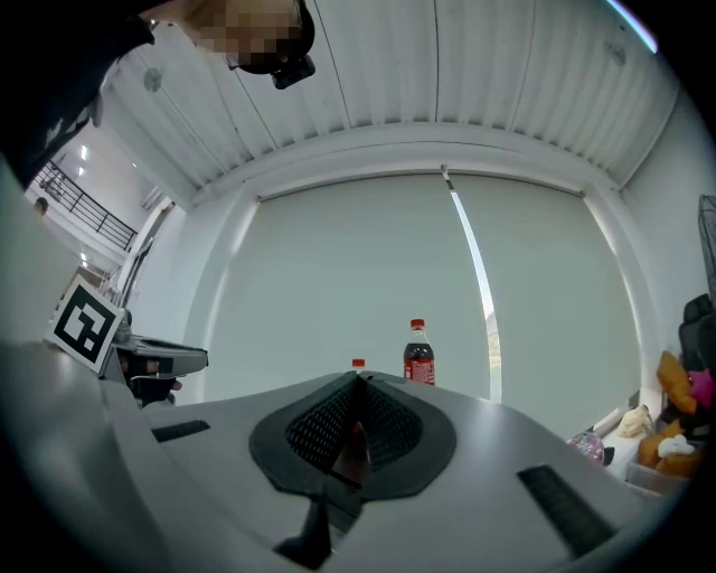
d_depth(the surface at (297, 217), the surface at (399, 259)):
0.299m.
camera range to the surface at (209, 289):
0.993m.
the surface at (291, 157) z distance from camera:
1.208m.
the surface at (271, 260) camera distance:
1.095m.
farther object (the surface at (281, 264) | the surface at (436, 292)):
The surface at (281, 264).
range the surface at (399, 259) to the surface at (271, 260):
0.862m.
direct distance the surface at (291, 157)–the surface at (297, 217):
0.615m.
estimated 3D distance, the surface at (209, 289) to the surface at (281, 264):
0.598m.
